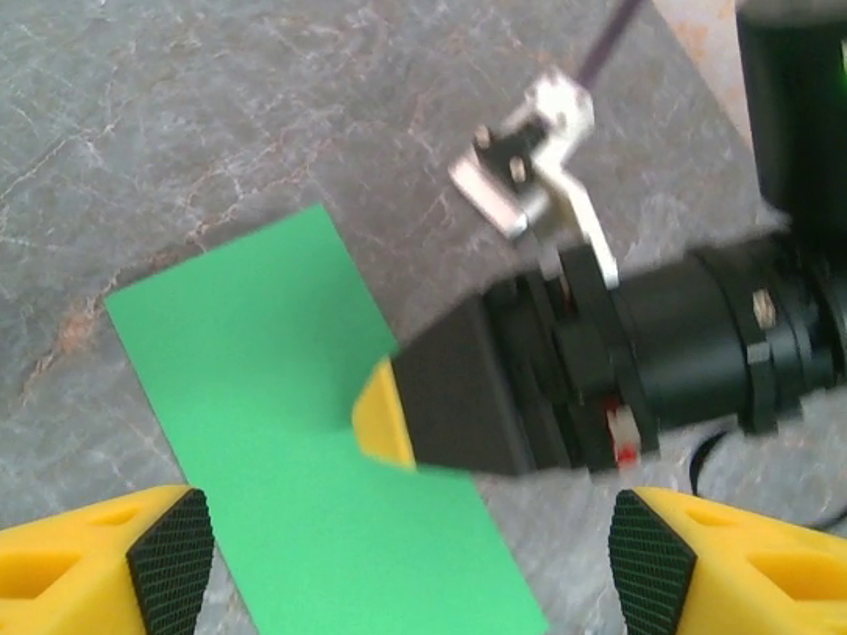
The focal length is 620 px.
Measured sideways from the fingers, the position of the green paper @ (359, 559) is 1.9 cm to the left.
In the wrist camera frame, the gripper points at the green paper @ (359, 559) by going down.
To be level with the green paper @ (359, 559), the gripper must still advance 9.8 cm.
